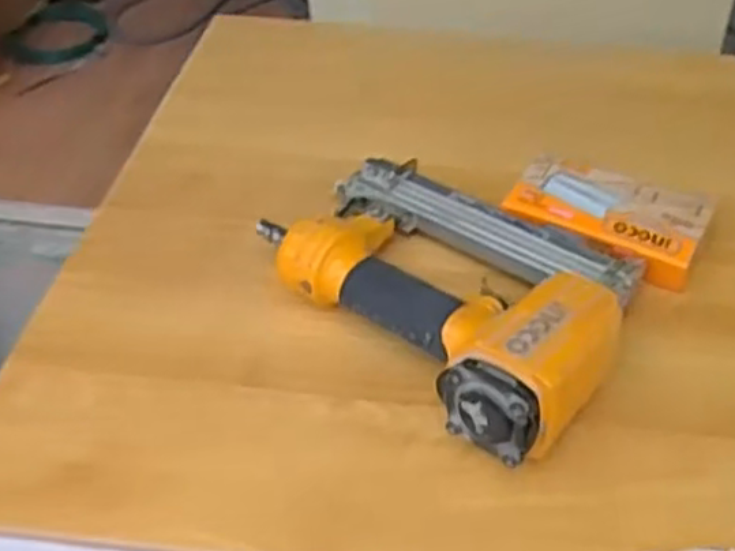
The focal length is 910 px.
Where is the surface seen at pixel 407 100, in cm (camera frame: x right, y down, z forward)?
(3.4, -14.4, 75.3)

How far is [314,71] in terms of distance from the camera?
740mm

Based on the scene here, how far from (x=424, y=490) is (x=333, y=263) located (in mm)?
143

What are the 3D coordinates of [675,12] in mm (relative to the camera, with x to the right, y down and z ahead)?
(570, -485, 1647)

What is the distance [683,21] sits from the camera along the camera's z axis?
164.6 cm

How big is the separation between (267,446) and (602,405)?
190mm

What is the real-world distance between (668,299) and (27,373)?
1.266ft

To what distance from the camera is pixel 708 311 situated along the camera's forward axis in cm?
55.6

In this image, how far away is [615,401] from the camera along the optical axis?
513 mm

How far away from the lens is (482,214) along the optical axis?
1.927 feet

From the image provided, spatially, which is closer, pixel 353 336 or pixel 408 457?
pixel 408 457

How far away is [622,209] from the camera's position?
1.914 feet

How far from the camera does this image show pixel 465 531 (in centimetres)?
46.9

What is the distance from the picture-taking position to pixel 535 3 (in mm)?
1757

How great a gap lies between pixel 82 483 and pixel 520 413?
22.7 cm

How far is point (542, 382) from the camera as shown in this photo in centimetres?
44.0

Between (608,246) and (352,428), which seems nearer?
(352,428)

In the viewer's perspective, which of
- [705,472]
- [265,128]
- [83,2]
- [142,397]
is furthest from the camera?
[83,2]

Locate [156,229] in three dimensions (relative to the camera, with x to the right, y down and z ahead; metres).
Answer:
(-0.141, -0.031, 0.633)

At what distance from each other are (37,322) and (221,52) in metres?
0.285

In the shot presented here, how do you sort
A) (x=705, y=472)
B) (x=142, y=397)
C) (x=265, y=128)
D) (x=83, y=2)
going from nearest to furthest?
(x=705, y=472)
(x=142, y=397)
(x=265, y=128)
(x=83, y=2)

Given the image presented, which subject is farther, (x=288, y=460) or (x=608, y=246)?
(x=608, y=246)

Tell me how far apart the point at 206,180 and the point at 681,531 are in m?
0.394
